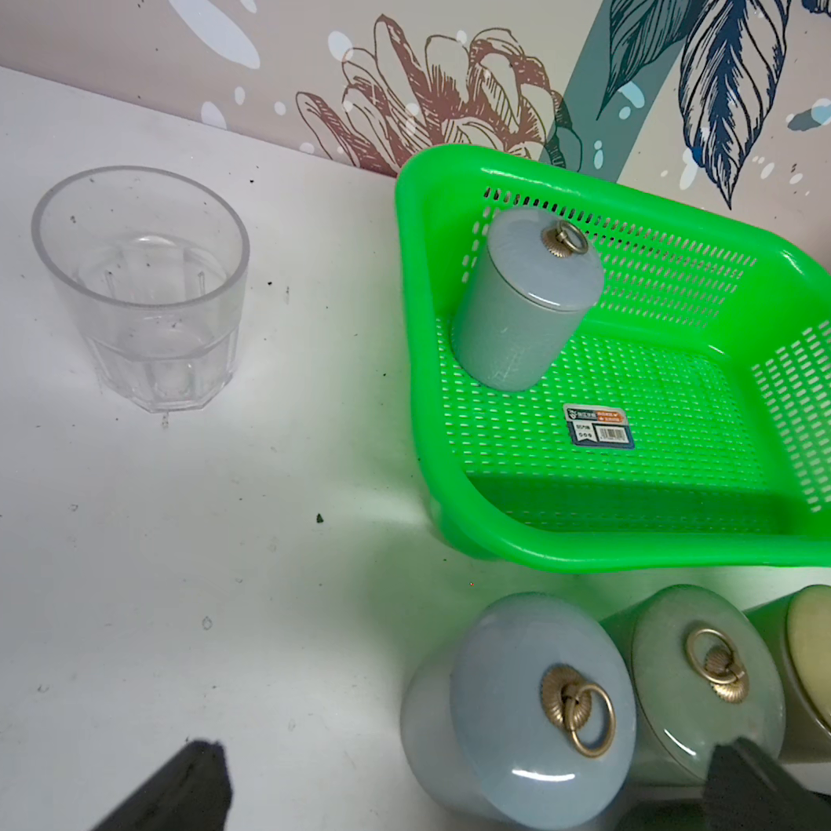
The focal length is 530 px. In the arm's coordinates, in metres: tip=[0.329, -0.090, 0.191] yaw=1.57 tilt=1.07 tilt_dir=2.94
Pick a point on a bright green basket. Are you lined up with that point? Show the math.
Bright green basket: at (781, 465)
Going straight down, the gripper lands at: (332, 794)
Gap right in the picture: about 0.322 m
Gap up in the picture: about 0.215 m
Picture right, in the arm's axes = (cos(yaw), sin(yaw)) = (cos(1.57), sin(1.57)) = (0.001, 1.000)
Picture up, in the arm's axes = (-sin(yaw), cos(yaw)) = (-1.000, 0.001)
Move = gap right * picture right + gap up * picture up = 0.322 * (0.001, 1.000) + 0.215 * (-1.000, 0.001) = (-0.215, 0.322) m
Target = tip + move = (0.329, -0.090) + (-0.215, 0.322) = (0.114, 0.232) m
Length of the move = sqrt((-0.215)^2 + 0.322^2) = 0.387 m
Lined up (within 0.02 m)? 0.387 >= 0.02, so no
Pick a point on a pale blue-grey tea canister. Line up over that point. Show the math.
Pale blue-grey tea canister: at (519, 708)
Going straight down, the gripper lands at: (332, 794)
Gap right in the picture: about 0.049 m
Gap up in the picture: about 0.022 m
Picture right, in the arm's axes = (cos(yaw), sin(yaw)) = (cos(1.57), sin(1.57)) = (0.001, 1.000)
Picture up, in the arm's axes = (-sin(yaw), cos(yaw)) = (-1.000, 0.001)
Move = gap right * picture right + gap up * picture up = 0.049 * (0.001, 1.000) + 0.022 * (-1.000, 0.001) = (-0.022, 0.049) m
Target = tip + move = (0.329, -0.090) + (-0.022, 0.049) = (0.307, -0.041) m
Length of the move = sqrt((-0.022)^2 + 0.049^2) = 0.054 m
Lined up already (within 0.02 m)? 0.054 >= 0.02, so no
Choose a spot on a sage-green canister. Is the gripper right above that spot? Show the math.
Sage-green canister: at (692, 649)
Going straight down, the gripper lands at: (332, 794)
Gap right in the picture: about 0.131 m
Gap up in the picture: about 0.048 m
Picture right, in the arm's axes = (cos(yaw), sin(yaw)) = (cos(1.57), sin(1.57)) = (0.001, 1.000)
Picture up, in the arm's axes = (-sin(yaw), cos(yaw)) = (-1.000, 0.001)
Move = gap right * picture right + gap up * picture up = 0.131 * (0.001, 1.000) + 0.048 * (-1.000, 0.001) = (-0.048, 0.131) m
Target = tip + move = (0.329, -0.090) + (-0.048, 0.131) = (0.281, 0.041) m
Length of the move = sqrt((-0.048)^2 + 0.131^2) = 0.140 m
Lined up (within 0.02 m)? 0.140 >= 0.02, so no
